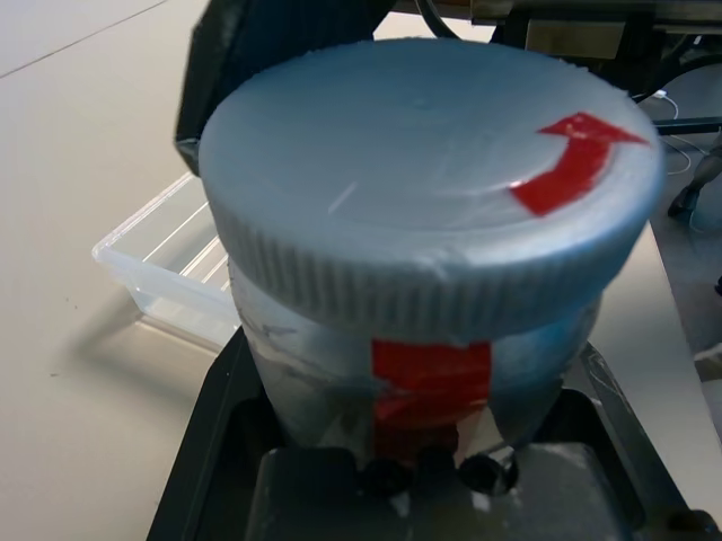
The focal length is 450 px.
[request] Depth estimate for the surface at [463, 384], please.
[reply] The camera is 6.2 cm from the surface at [463, 384].
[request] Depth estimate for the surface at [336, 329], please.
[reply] The camera is 5.8 cm from the surface at [336, 329].
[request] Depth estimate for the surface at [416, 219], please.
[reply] The camera is 5.3 cm from the surface at [416, 219].
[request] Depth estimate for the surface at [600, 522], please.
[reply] The camera is 5.4 cm from the surface at [600, 522].
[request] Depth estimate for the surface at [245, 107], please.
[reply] The camera is 6.9 cm from the surface at [245, 107].
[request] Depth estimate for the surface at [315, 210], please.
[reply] The camera is 5.4 cm from the surface at [315, 210].
